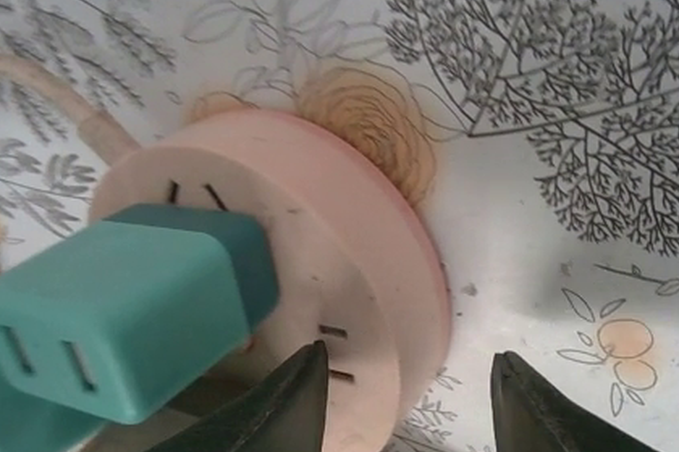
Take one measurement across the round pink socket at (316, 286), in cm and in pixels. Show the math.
Physical size ≈ 8.6 cm
Endpoints: (179, 132), (418, 400)
Size in the image = √((418 - 179)² + (400 - 132)²) = 359 px
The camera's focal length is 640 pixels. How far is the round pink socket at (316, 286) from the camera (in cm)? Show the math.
Distance from the camera = focal length × physical size / size in the image = 640 × 8.6 / 359 = 15.3 cm
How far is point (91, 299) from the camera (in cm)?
11.2
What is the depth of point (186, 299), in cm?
12.3
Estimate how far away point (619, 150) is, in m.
0.129
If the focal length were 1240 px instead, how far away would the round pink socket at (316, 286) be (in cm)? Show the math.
Distance from the camera = focal length × physical size / size in the image = 1240 × 8.6 / 359 = 29.7 cm
